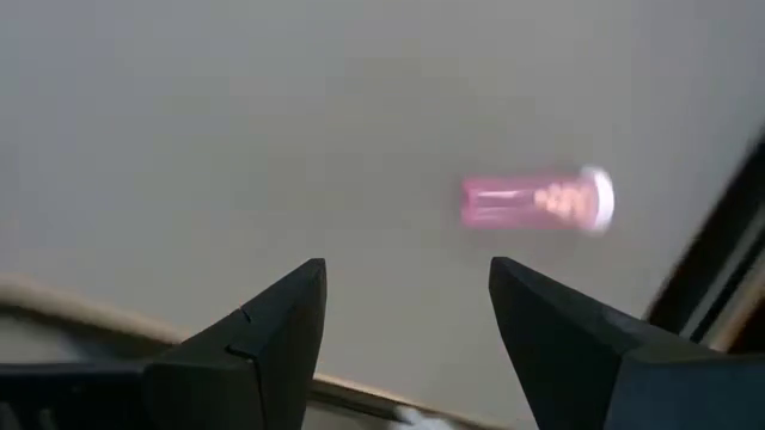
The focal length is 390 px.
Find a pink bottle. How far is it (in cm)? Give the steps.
Position in the image: (545, 201)
Opposite edges: (464, 195), (614, 200)
Size in the image = √((614 - 464)² + (200 - 195)²) = 150 px
Physical size ≈ 6.5 cm
Distance from the camera = focal length × physical size / size in the image = 390 × 6.5 / 150 = 16.9 cm
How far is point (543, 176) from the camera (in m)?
0.182
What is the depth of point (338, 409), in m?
0.223
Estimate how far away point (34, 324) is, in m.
0.207
